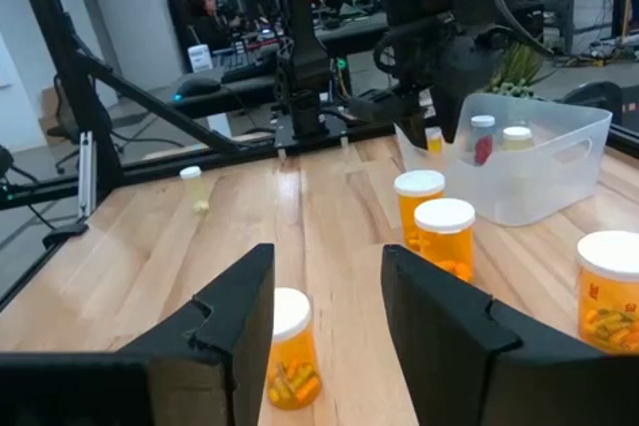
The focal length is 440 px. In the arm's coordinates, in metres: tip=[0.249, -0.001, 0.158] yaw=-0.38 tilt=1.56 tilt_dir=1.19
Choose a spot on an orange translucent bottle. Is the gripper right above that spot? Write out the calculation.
Orange translucent bottle: at (626, 262)
Where the gripper would land: below the image
Gap right in the image: about 0.164 m
Gap up in the image: about 0.121 m
Image right, in the arm's axes = (cos(yaw), sin(yaw)) = (cos(-0.38), sin(-0.38)) = (0.929, -0.371)
Image up, in the arm's axes = (-sin(yaw), cos(yaw)) = (0.371, 0.929)
Move = gap right * image right + gap up * image up = 0.164 * (0.929, -0.371) + 0.121 * (0.371, 0.929) = (0.197, 0.052) m
Goal = tip + move = (0.249, -0.001) + (0.197, 0.052) = (0.446, 0.051) m
Distance to move = sqrt(0.197^2 + 0.052^2) = 0.204 m
Lined up (within 0.02 m)? 0.204 >= 0.02, so no
